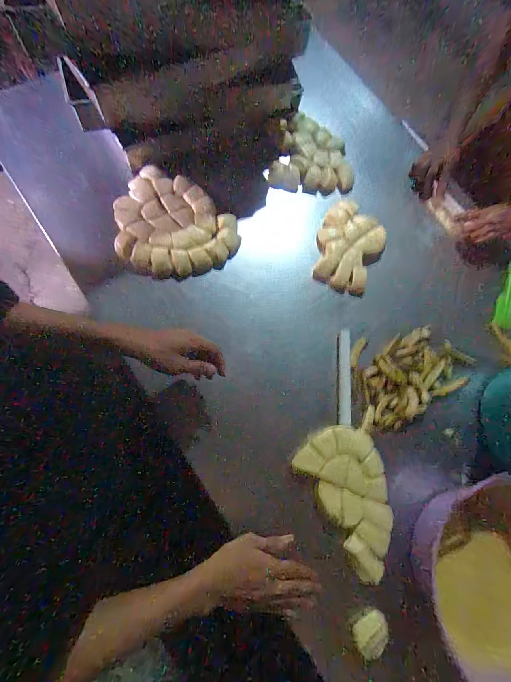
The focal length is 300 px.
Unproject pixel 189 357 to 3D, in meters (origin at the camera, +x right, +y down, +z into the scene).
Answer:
(-0.097, 0.024, 0.447)

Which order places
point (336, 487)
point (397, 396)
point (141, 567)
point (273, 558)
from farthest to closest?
point (397, 396) → point (336, 487) → point (273, 558) → point (141, 567)

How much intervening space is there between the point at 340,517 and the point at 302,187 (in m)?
0.678

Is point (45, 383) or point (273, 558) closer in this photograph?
point (45, 383)

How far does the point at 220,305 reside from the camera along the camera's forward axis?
2.010ft

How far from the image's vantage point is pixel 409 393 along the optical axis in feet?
1.921

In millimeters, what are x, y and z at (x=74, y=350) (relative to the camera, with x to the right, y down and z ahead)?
(-234, 12, 391)

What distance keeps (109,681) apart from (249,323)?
50.2cm

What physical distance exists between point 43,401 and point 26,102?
0.584 metres

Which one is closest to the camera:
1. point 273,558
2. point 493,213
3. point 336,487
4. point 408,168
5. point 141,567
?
point 141,567

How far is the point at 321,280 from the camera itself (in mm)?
642

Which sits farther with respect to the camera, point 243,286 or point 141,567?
point 243,286

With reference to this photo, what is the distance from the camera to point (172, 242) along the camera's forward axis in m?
0.582

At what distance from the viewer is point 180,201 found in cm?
61.4

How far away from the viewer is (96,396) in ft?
1.330

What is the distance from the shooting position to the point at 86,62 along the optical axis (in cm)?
46.6

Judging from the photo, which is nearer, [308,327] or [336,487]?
[336,487]

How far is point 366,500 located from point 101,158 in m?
0.823

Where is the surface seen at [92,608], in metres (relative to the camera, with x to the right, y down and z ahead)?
(-0.173, 0.283, 0.324)

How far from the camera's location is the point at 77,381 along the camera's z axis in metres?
0.396

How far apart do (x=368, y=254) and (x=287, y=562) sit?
589 mm

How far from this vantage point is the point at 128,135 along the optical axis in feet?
1.952

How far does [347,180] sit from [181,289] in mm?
466
